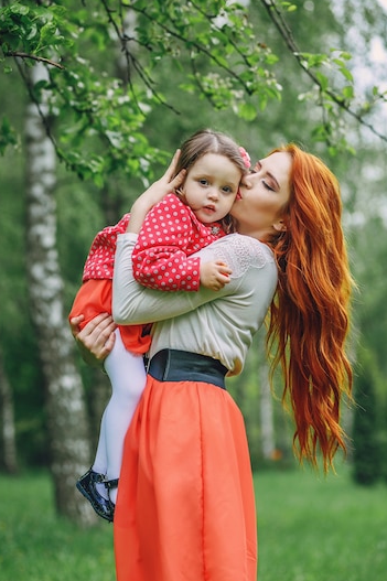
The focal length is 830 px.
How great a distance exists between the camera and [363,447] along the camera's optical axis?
1600 centimetres

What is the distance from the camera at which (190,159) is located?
277 centimetres

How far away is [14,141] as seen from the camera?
4138mm

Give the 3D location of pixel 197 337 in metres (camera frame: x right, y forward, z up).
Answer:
(0.01, 2.71, -0.16)

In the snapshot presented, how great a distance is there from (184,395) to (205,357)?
0.50 ft

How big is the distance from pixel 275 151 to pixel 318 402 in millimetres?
921

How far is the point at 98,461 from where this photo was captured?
284 cm

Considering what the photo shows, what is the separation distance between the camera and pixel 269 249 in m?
2.85

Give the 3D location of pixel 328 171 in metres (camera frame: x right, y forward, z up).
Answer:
(0.47, 2.92, 0.42)

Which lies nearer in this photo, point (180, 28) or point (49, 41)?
point (49, 41)

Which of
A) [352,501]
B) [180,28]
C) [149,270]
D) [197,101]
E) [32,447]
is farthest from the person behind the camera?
[32,447]

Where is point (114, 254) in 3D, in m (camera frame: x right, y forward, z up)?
(-0.29, 2.97, 0.13)

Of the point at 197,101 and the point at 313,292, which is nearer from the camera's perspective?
the point at 313,292

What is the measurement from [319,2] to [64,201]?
4999 mm

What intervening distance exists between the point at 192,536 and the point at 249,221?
108 centimetres

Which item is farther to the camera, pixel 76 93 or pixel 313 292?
pixel 76 93

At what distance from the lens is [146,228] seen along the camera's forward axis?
2.62 m

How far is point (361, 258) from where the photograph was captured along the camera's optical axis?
1736 cm

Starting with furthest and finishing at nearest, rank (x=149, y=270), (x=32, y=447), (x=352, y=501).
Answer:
1. (x=32, y=447)
2. (x=352, y=501)
3. (x=149, y=270)

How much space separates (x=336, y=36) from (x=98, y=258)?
23.4 ft

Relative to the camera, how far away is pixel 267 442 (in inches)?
801

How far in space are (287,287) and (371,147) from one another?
351 inches

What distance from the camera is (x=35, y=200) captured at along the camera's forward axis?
8224 mm
